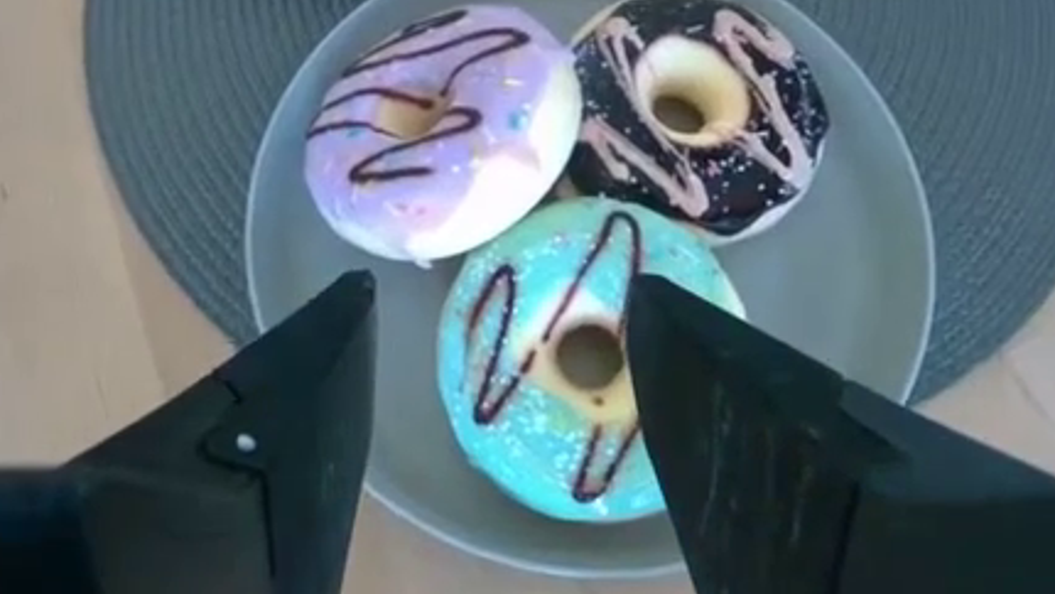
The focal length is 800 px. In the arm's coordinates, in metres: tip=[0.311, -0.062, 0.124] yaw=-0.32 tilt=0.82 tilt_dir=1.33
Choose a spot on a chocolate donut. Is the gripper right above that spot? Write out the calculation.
Chocolate donut: at (705, 109)
Going straight down, the gripper lands at: (509, 448)
Gap right in the picture ≈ 0.062 m
Gap up in the picture ≈ 0.098 m
Picture right, in the arm's axes = (cos(yaw), sin(yaw)) = (cos(-0.32), sin(-0.32)) = (0.949, -0.315)
Picture up, in the arm's axes = (-sin(yaw), cos(yaw)) = (0.315, 0.949)
Move = gap right · picture right + gap up · picture up = 0.062 · (0.949, -0.315) + 0.098 · (0.315, 0.949) = (0.090, 0.073) m
New position = tip + move = (0.311, -0.062) + (0.090, 0.073) = (0.401, 0.011) m
Length of the move = √(0.090² + 0.073²) = 0.116 m
Lined up (within 0.02 m)? 0.116 ≥ 0.02, so no
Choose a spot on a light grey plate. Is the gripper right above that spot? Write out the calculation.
Light grey plate: at (835, 276)
Going straight down, the gripper lands at: (509, 448)
Gap right in the picture ≈ 0.097 m
Gap up in the picture ≈ 0.051 m
Picture right, in the arm's axes = (cos(yaw), sin(yaw)) = (cos(-0.32), sin(-0.32)) = (0.949, -0.315)
Picture up, in the arm's axes = (-sin(yaw), cos(yaw)) = (0.315, 0.949)
Move = gap right · picture right + gap up · picture up = 0.097 · (0.949, -0.315) + 0.051 · (0.315, 0.949) = (0.108, 0.018) m
New position = tip + move = (0.311, -0.062) + (0.108, 0.018) = (0.419, -0.044) m
Length of the move = √(0.108² + 0.018²) = 0.109 m
Lined up (within 0.02 m)? 0.109 ≥ 0.02, so no
